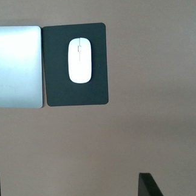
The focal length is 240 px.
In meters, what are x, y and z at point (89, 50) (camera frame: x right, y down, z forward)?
(-0.023, -0.119, 0.584)

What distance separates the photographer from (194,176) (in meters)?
0.655

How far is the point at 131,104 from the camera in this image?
2.039ft

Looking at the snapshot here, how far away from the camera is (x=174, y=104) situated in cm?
62.2

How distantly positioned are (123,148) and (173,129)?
0.464 feet

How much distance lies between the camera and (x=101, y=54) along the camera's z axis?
0.599 m

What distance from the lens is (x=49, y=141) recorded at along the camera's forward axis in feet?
2.095

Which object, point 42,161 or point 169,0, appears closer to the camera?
point 169,0

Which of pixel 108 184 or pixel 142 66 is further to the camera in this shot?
pixel 108 184

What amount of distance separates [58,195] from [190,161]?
0.378 metres

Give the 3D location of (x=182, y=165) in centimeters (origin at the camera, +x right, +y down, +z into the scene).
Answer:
(22.9, 18.2, 64.9)

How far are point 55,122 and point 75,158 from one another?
114 millimetres

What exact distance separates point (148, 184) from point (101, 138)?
0.506m

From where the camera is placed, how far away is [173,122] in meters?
0.630

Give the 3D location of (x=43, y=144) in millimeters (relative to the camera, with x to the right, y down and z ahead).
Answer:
(-151, 127, 640)

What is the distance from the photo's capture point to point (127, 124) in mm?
631

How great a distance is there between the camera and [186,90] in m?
0.616

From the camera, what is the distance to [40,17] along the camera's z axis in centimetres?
58.4

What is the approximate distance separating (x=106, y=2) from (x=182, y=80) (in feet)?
0.900

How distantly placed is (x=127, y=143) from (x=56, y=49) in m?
0.310

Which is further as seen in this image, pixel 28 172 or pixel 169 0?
pixel 28 172
